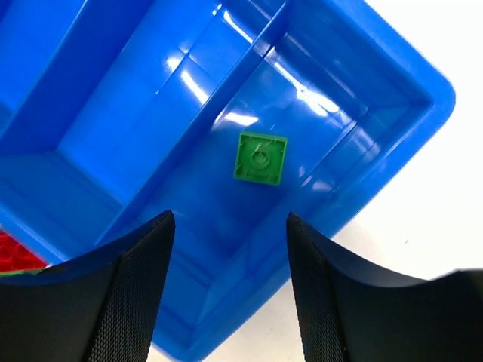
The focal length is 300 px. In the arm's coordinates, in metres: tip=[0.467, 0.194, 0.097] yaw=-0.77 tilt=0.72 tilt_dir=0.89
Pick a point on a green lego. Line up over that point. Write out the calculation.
Green lego: at (260, 157)
Where the gripper would land: (241, 189)
Offset right in the image ≈ 0.015 m
Offset up in the image ≈ 0.027 m
Image right, in the arm's axes = (cos(yaw), sin(yaw)) = (cos(-0.77), sin(-0.77)) = (0.718, -0.696)
Image up, in the arm's axes = (-sin(yaw), cos(yaw)) = (0.696, 0.718)
Move = offset right × image right + offset up × image up = 0.015 × (0.718, -0.696) + 0.027 × (0.696, 0.718) = (0.030, 0.009) m
Target = tip + move = (0.467, 0.194) + (0.030, 0.009) = (0.497, 0.203) m
Distance to move = √(0.030² + 0.009²) = 0.031 m
Lined up to begin with (within 0.02 m)? 0.031 ≥ 0.02, so no
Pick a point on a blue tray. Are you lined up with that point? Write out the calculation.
Blue tray: at (393, 83)
Where the gripper would land: (241, 189)
Offset right in the image ≈ 0.082 m
Offset up in the image ≈ 0.069 m
Image right, in the arm's axes = (cos(yaw), sin(yaw)) = (cos(-0.77), sin(-0.77)) = (0.718, -0.696)
Image up, in the arm's axes = (-sin(yaw), cos(yaw)) = (0.696, 0.718)
Move = offset right × image right + offset up × image up = 0.082 × (0.718, -0.696) + 0.069 × (0.696, 0.718) = (0.107, -0.008) m
Target = tip + move = (0.467, 0.194) + (0.107, -0.008) = (0.574, 0.186) m
Distance to move = √(0.107² + (-0.008)²) = 0.107 m
Lined up (within 0.02 m)? 0.107 ≥ 0.02, so no
